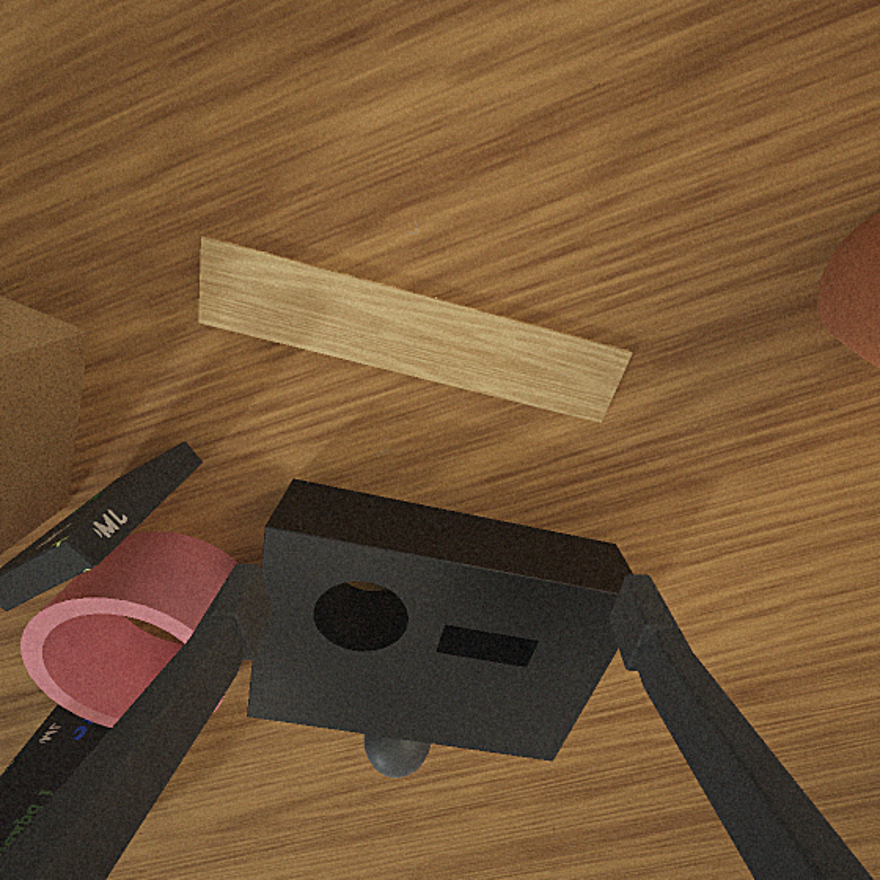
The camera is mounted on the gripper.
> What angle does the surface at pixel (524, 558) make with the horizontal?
roughly 90°
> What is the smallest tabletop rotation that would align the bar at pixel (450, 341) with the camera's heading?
roughly 75°
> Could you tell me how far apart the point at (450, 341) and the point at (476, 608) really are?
roughly 12.4 centimetres
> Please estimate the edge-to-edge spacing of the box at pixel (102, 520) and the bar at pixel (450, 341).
roughly 6.1 centimetres
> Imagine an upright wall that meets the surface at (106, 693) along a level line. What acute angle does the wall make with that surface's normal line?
roughly 90°
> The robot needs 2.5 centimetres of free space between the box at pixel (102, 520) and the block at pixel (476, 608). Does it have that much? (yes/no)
yes
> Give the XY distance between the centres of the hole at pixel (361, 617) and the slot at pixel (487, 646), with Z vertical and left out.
roughly 6.4 centimetres
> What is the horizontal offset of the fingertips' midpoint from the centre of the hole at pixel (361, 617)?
roughly 8.8 centimetres
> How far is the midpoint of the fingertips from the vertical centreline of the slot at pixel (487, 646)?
roughly 10.2 centimetres
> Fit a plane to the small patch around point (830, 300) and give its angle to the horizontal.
roughly 75°
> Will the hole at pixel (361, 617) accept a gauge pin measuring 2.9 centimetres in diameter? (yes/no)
yes
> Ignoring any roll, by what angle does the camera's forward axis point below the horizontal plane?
roughly 65°
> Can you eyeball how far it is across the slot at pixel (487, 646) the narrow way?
roughly 1.9 centimetres
